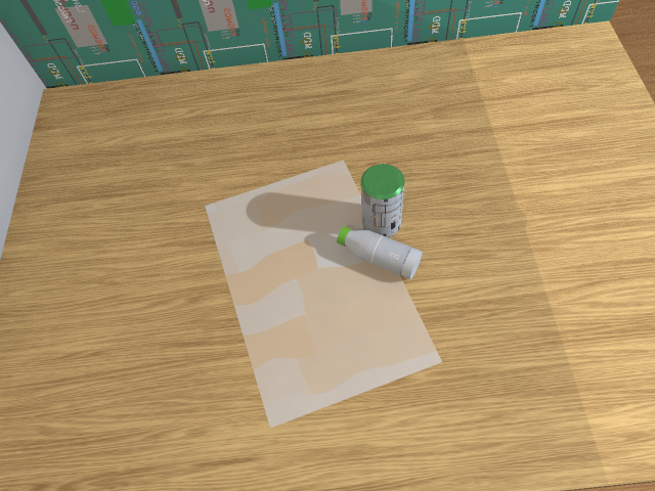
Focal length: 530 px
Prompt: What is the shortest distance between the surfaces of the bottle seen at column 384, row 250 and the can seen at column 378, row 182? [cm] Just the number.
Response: 0.6

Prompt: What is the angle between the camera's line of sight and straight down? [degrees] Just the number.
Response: 30

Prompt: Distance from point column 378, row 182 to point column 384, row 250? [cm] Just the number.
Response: 10.6

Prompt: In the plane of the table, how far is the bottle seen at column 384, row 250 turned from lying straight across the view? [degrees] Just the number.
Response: 28

